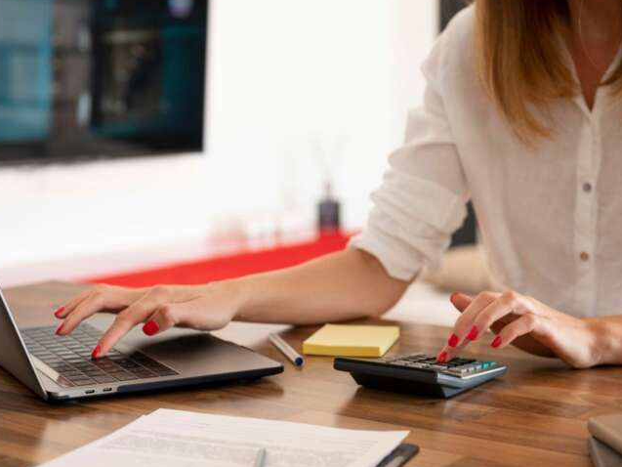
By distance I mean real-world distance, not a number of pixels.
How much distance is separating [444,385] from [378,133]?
502 centimetres

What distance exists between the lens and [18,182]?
4.27 meters

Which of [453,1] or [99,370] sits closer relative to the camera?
[99,370]

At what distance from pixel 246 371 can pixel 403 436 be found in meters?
0.27

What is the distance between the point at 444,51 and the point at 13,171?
9.13ft

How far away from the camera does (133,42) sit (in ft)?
15.2

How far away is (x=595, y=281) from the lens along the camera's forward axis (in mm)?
1721

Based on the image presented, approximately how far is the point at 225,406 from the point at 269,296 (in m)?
0.40

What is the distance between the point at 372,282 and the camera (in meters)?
1.62

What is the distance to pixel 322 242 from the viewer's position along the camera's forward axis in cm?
511

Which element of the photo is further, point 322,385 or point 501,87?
point 501,87

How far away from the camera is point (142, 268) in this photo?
14.1 feet

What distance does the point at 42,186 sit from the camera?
4.37 metres

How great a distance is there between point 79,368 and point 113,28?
349 centimetres

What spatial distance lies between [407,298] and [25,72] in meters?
1.67

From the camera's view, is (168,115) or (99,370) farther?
(168,115)

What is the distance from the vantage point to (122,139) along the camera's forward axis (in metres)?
4.63

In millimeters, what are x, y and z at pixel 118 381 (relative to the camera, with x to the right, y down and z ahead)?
(-190, 146, 1135)

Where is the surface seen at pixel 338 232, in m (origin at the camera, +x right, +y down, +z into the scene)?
(0.13, -0.01, 5.35)

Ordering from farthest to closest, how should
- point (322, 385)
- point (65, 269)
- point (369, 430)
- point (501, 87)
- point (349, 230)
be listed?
point (349, 230), point (65, 269), point (501, 87), point (322, 385), point (369, 430)

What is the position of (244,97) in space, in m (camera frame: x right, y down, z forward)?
(-0.30, -0.62, 5.22)

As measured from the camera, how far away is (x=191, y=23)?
4.81 m

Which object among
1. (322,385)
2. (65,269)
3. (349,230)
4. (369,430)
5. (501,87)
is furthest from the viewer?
(349,230)
